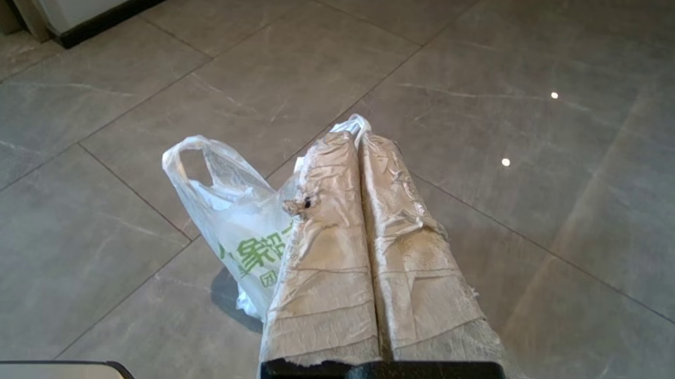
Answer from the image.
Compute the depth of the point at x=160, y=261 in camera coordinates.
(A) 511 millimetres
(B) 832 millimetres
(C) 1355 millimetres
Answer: B
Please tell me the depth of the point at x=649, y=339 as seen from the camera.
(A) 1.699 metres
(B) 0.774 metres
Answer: B
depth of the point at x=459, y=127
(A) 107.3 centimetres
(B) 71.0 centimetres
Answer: A
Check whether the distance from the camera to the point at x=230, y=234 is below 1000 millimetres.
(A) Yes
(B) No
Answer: A
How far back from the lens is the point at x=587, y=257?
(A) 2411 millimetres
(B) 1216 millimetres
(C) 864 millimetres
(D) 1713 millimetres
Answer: C
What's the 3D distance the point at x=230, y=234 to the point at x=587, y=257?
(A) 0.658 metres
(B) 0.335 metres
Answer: A
